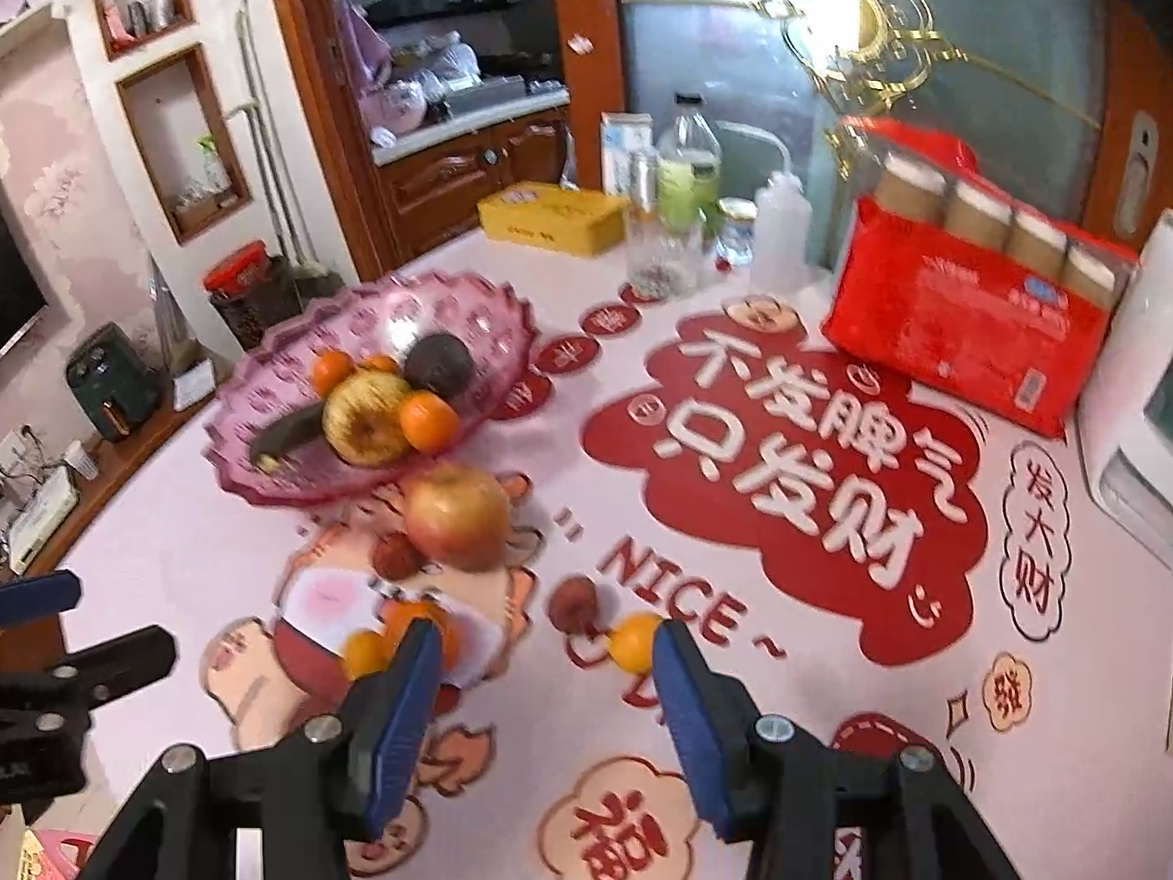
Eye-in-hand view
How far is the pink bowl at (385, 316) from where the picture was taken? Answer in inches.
17.6 in
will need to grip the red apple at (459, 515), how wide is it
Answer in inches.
2.4 in
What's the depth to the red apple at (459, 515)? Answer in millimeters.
281 mm
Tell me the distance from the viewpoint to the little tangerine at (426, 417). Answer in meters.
0.325 m
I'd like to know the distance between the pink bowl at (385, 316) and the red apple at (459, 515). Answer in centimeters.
26.8 cm
